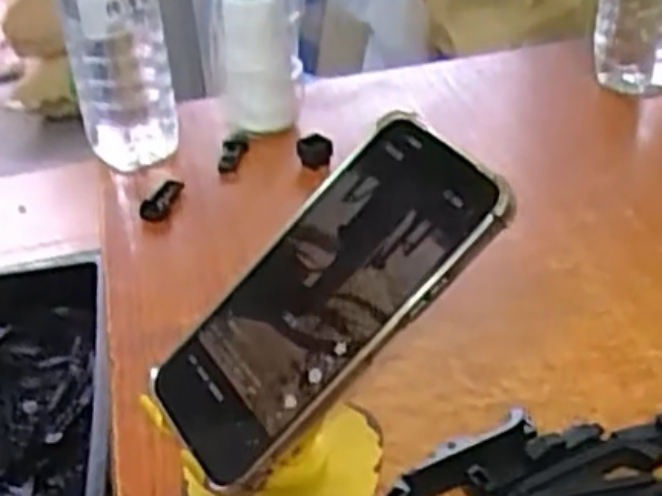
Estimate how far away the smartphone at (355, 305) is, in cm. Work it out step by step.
Opposite edges: (463, 153), (184, 448)
True span across the line of sight ≈ 16.9 cm
Span in pixels = √((463 − 184)² + (448 − 153)²) = 406 px
Focal length ≈ 940 px
Depth = focal length × true span / span in pixels = 940 × 16.9 / 406 = 39.1 cm
